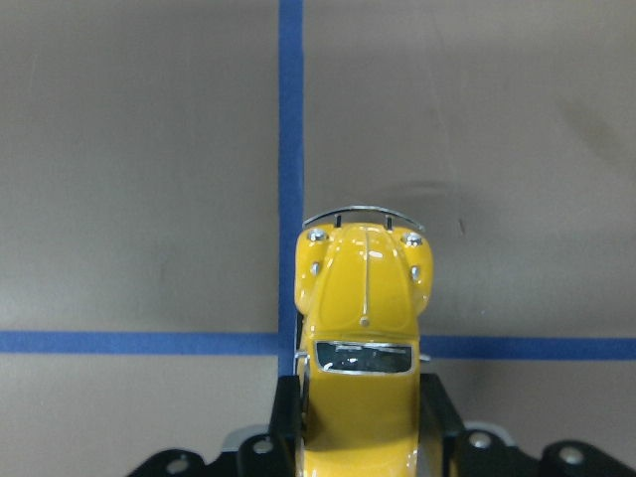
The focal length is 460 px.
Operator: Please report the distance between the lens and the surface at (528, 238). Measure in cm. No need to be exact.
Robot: 20 centimeters.
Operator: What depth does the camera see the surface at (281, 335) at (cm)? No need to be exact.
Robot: 20 centimeters.
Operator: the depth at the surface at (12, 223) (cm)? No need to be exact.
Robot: 20 centimeters.
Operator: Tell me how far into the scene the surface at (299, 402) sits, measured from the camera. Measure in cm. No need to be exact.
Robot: 14 centimeters.
